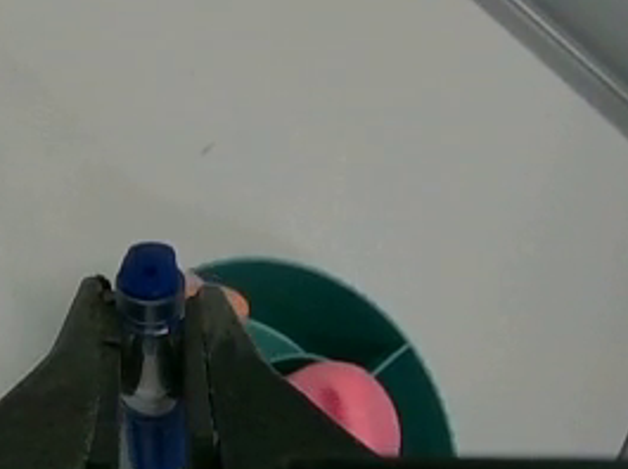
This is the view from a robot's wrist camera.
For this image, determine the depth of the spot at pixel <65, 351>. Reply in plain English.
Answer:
Estimated at 11.2 cm.
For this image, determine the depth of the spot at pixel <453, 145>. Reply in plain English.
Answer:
Estimated at 55.3 cm.
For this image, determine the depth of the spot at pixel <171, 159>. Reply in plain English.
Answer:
Estimated at 46.8 cm.
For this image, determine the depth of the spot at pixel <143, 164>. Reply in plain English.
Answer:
Estimated at 46.0 cm.
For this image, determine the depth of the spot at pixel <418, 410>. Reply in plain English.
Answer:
Estimated at 37.2 cm.
